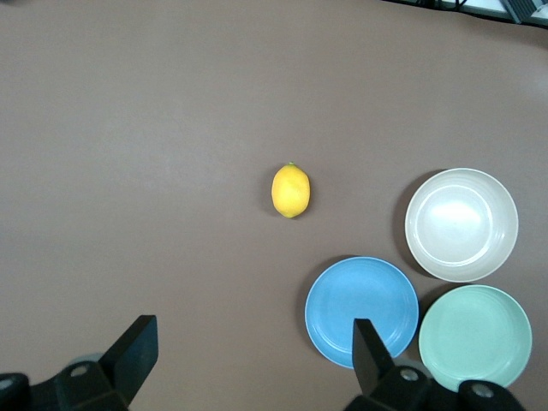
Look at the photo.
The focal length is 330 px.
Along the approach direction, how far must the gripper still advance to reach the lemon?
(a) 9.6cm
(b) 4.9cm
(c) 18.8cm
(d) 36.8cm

(d)

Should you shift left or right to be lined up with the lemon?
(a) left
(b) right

(b)

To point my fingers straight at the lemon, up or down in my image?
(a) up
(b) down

(a)

